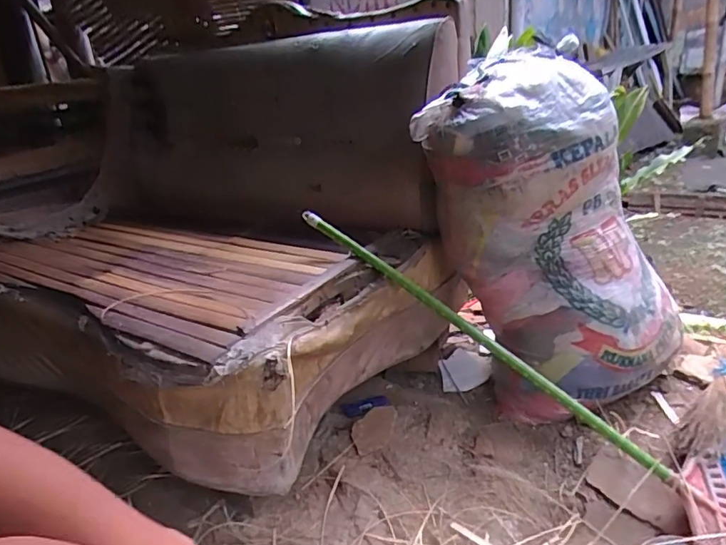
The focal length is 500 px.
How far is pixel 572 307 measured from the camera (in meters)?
0.937

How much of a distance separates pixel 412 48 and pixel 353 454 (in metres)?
0.811

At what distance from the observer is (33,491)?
1.307 feet

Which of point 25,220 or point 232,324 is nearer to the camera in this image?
point 232,324

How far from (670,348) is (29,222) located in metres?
1.531

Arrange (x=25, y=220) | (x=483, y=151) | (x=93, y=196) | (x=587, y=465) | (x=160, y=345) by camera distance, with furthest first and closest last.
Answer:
1. (x=93, y=196)
2. (x=25, y=220)
3. (x=587, y=465)
4. (x=483, y=151)
5. (x=160, y=345)

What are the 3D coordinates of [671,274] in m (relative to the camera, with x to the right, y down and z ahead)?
(1.234, 0.007, 2.026)

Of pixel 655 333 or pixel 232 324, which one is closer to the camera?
pixel 232 324

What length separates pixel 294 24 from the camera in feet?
3.718

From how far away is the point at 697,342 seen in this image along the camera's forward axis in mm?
1404

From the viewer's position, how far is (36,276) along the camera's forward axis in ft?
3.348

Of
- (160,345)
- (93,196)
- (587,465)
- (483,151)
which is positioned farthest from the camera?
(93,196)

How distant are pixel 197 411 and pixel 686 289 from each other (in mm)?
1913

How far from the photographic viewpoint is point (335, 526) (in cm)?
80.9

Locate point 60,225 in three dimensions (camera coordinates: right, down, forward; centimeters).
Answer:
(-80.8, -12.5, 132.2)

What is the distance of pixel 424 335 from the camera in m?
1.089

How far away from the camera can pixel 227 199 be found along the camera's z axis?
1.444 m

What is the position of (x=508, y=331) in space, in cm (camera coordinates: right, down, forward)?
(28.4, 11.4, 98.3)

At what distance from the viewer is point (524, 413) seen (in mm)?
1031

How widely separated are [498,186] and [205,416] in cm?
59.6

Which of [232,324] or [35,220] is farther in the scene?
[35,220]

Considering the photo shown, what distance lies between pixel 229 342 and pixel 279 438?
0.157 metres

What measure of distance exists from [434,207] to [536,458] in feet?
1.704
